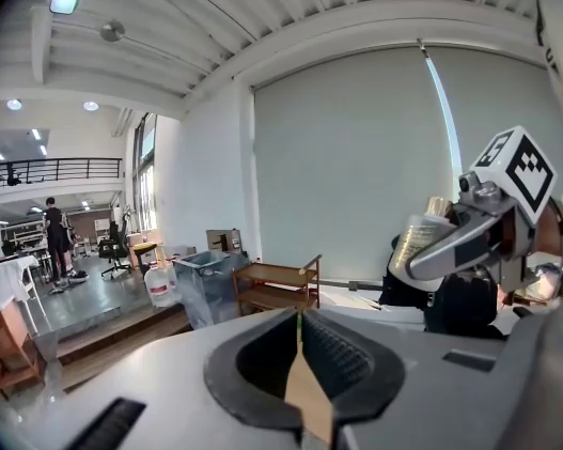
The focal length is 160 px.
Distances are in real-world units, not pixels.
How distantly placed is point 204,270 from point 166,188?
87.18 inches

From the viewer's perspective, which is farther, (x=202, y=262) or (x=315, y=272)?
(x=202, y=262)

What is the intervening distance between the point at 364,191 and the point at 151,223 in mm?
5142

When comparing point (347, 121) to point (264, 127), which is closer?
point (347, 121)

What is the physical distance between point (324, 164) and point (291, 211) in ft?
1.723

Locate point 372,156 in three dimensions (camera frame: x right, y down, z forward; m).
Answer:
(0.704, -0.548, 1.099)

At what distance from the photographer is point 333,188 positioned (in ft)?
4.242

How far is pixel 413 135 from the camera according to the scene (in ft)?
2.965

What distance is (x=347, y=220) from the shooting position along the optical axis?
4.156 feet

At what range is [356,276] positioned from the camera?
128.2 centimetres

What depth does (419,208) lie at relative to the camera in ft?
3.170

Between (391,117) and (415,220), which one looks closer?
(415,220)

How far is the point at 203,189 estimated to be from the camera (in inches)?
74.34

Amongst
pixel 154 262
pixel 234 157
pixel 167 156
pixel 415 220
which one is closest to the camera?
pixel 415 220

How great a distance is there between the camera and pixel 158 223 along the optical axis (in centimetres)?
294.4

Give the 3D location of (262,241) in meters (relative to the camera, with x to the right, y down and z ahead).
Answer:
(-0.210, 0.173, 1.746)

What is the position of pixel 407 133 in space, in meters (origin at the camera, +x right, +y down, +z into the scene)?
(0.948, -0.723, 0.927)

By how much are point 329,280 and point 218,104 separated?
2.311 m

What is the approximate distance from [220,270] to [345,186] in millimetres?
1246

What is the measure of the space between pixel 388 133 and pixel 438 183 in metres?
0.551

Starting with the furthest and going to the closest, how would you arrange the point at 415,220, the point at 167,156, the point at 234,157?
1. the point at 167,156
2. the point at 234,157
3. the point at 415,220

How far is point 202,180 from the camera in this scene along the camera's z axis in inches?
74.07

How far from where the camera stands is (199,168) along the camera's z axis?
6.243 feet
